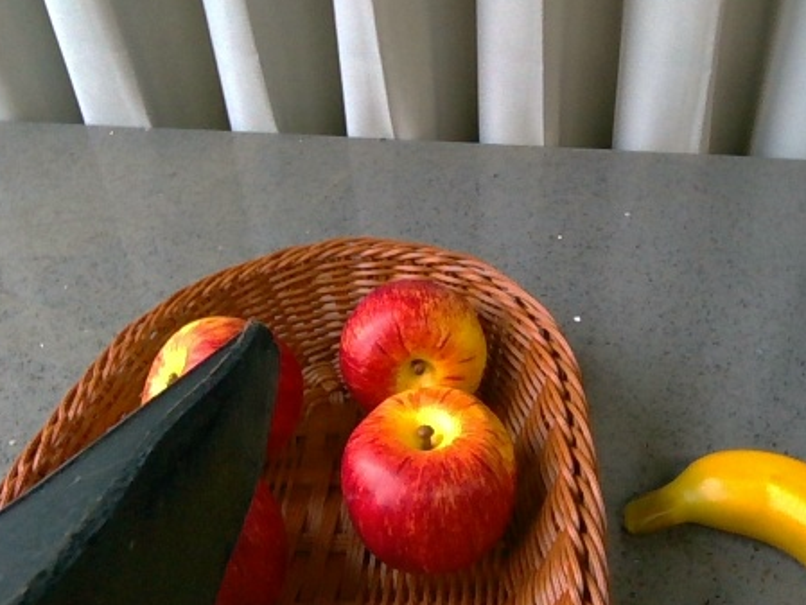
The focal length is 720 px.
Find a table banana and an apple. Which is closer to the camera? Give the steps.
Table banana: at (770, 498), depth ≈ 32.7 cm
Apple: at (428, 462), depth ≈ 27.2 cm
Compare the depths: 27.2 < 32.7
Closer: apple
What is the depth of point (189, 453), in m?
0.076
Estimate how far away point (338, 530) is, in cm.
32.8
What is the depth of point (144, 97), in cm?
72.6
